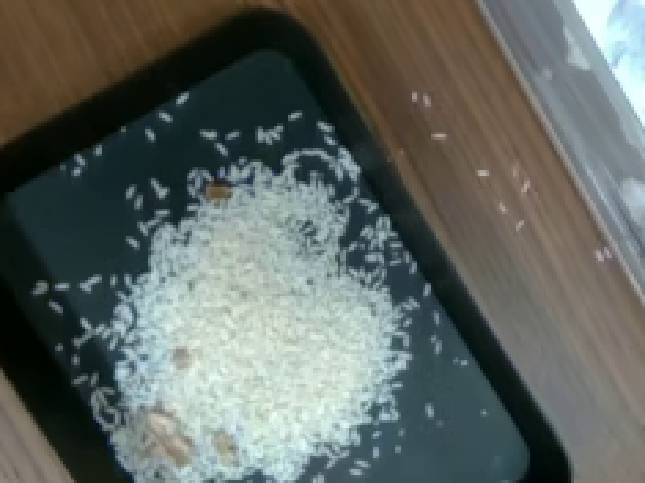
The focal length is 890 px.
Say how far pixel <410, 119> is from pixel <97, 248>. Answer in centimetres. 16.0 centimetres
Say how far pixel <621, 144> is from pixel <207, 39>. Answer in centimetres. 20.1 centimetres
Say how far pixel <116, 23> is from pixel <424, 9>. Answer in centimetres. 14.7 centimetres
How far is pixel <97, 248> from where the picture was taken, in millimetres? 434 millimetres
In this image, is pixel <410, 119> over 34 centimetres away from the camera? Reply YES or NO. YES
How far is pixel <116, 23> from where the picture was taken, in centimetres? 43.7 centimetres
